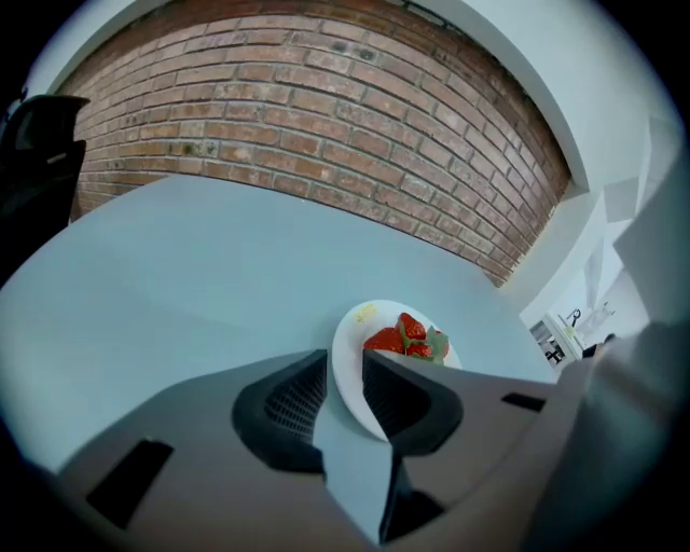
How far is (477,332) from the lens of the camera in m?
0.24

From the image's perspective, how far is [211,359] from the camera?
0.10 m

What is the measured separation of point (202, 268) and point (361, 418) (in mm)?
218

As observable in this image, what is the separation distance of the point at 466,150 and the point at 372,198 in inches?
13.30

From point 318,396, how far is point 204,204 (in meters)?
0.39

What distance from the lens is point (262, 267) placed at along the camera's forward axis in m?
0.19

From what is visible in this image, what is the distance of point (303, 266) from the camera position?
0.22 metres

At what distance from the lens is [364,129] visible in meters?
0.34

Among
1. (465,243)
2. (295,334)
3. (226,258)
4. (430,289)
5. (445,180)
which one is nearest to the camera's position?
(295,334)

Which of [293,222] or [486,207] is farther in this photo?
[486,207]

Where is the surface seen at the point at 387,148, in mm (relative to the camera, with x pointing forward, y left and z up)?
(365, -112, 336)

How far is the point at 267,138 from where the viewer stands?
0.33 m

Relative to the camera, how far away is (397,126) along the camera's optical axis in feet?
1.08

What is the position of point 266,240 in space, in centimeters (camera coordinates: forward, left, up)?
(23.6, 12.2, 5.1)

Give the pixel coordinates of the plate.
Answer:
[362, 326]

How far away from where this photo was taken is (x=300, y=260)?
0.23 meters

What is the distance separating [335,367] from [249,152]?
20.91 inches

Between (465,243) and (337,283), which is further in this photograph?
(465,243)
